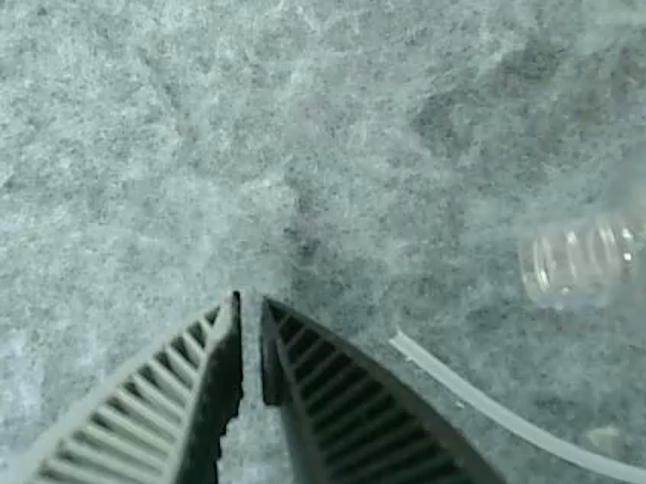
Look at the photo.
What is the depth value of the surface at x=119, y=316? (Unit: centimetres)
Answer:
That's 16.4 centimetres.
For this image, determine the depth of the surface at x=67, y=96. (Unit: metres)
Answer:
I'd estimate 0.163 metres.
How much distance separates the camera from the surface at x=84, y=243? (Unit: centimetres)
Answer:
Its depth is about 16.3 centimetres.
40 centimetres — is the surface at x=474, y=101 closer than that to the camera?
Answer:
Yes
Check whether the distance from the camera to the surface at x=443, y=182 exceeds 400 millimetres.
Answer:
No
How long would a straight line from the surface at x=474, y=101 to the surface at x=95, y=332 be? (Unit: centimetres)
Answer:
I get 10.5 centimetres.
